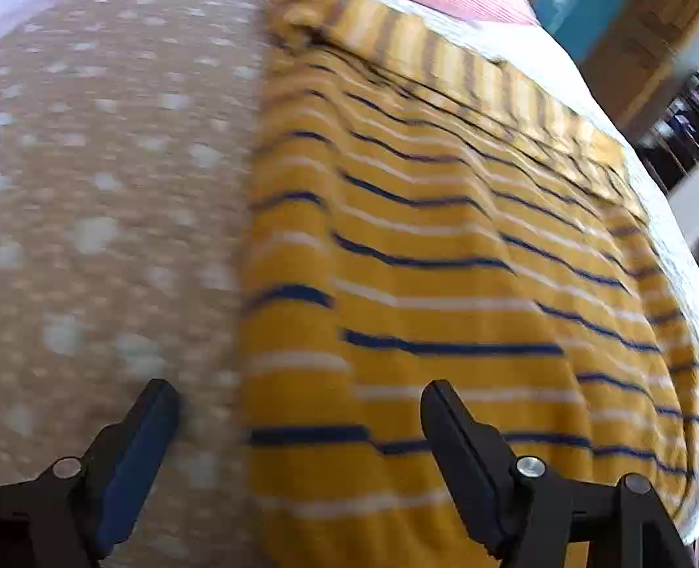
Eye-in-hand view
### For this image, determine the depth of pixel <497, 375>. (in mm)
145

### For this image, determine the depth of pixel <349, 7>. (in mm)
253

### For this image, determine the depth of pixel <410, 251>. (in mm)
165

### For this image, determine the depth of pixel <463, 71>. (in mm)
286

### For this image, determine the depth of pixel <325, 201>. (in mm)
154

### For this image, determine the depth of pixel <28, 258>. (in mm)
109

